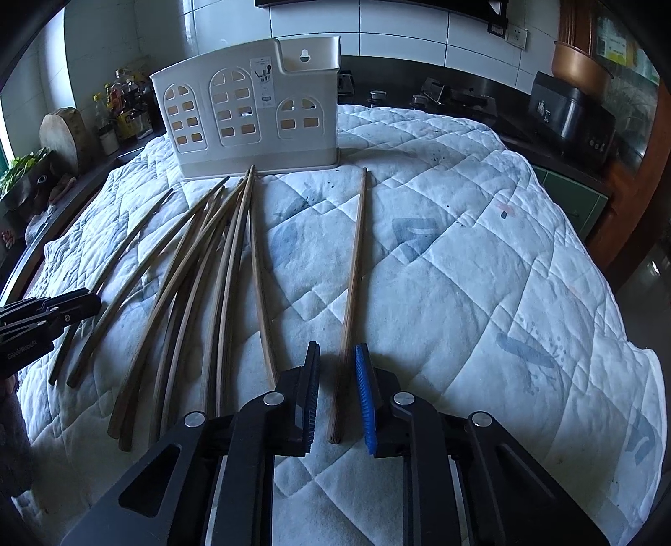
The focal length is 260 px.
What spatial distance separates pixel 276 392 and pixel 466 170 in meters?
0.298

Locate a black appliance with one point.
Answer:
(570,114)

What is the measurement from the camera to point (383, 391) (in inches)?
3.33

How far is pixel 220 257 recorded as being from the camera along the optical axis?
0.169m

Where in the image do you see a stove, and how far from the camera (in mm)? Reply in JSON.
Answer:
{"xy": [440, 95], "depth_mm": 529}

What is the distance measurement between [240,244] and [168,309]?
0.067 m

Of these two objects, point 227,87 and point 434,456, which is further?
point 227,87

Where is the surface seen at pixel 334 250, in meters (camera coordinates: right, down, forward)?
(0.000, -0.024, 0.174)

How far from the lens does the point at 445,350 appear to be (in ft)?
0.419

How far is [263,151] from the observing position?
0.226 meters

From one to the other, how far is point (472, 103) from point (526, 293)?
0.713m

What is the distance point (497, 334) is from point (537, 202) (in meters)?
0.204

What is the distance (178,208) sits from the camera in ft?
0.709

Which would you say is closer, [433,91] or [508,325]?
[508,325]

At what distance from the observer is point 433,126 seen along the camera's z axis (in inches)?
13.67

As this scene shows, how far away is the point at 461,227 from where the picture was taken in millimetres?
188

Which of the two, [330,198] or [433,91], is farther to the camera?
[433,91]

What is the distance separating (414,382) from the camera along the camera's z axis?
11.9 cm

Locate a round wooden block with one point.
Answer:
[63,135]

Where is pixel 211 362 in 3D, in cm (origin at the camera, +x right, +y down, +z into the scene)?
(-6.4, 4.0, 12.0)
